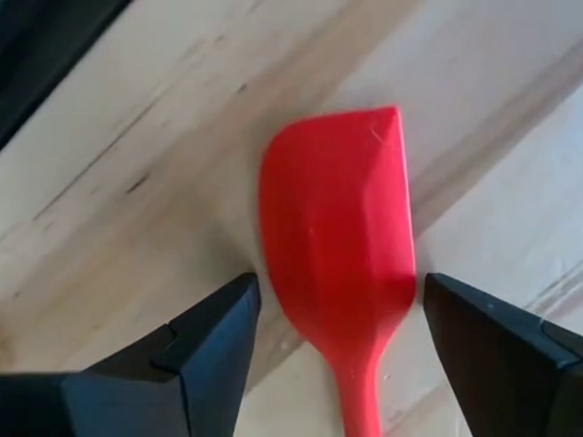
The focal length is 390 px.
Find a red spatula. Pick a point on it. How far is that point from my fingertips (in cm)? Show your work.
Where the fingertips would meet: at (347, 285), depth ~ 10.9 cm
Red spatula: at (333, 177), depth ~ 9.1 cm
Ahead = object depth - fingertip depth = 9.1 - 10.9 = -1.8 cm
Right of the fingertips ~ -0.5 cm
Down from the fingertips ~ -2.8 cm
Straight-line distance = sqrt(ahead**2 + right**2 + down**2) = sqrt((-1.8)**2 + (-0.5)**2 + (-2.8)**2) = 3.4 cm
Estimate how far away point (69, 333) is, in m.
0.10
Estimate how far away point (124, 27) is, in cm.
8.8
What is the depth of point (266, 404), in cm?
10.9
